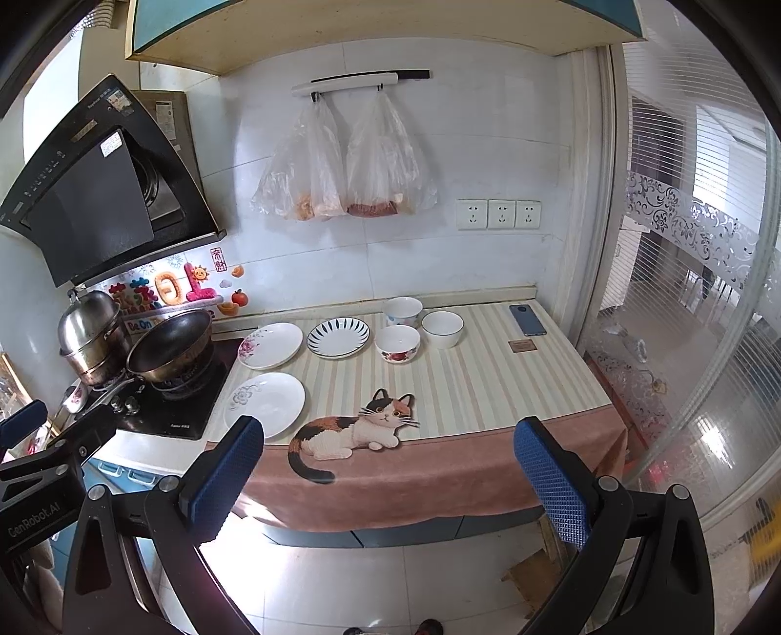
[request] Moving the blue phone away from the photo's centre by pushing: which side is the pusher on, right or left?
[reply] Left.
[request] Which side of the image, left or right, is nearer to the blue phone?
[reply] Right.
